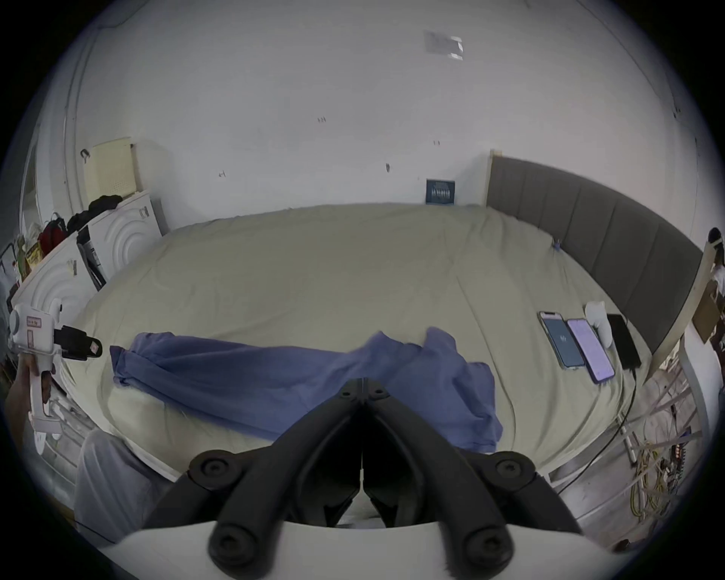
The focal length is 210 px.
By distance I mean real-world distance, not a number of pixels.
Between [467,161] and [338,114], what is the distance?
0.767m

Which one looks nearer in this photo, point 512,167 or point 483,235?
point 483,235

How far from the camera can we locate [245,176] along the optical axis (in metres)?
1.029

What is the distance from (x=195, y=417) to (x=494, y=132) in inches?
64.83

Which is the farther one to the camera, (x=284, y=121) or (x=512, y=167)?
(x=284, y=121)

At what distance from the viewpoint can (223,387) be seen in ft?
0.787

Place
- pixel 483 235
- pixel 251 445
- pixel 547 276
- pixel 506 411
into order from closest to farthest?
pixel 251 445, pixel 506 411, pixel 547 276, pixel 483 235

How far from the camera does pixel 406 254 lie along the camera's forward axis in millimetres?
565

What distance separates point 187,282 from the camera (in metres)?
0.490

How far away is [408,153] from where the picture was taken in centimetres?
100.6

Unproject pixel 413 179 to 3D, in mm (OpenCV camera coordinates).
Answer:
(286, -629, 1091)

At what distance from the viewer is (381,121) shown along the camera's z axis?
901 mm

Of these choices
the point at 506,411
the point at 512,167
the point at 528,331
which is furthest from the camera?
the point at 512,167

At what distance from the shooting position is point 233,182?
104.1cm

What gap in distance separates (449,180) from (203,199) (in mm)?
1564

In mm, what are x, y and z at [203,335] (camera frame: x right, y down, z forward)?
(-310, 88, 338)

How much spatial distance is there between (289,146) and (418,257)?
0.977 metres

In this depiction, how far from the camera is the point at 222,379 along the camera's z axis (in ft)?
0.815

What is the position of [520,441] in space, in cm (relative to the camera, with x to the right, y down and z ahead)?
(20.5, 19.7, 18.2)

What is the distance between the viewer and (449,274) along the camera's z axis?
0.480 m

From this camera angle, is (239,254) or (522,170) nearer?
(239,254)

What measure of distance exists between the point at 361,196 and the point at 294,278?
846 mm

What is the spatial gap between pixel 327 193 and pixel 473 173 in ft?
2.873
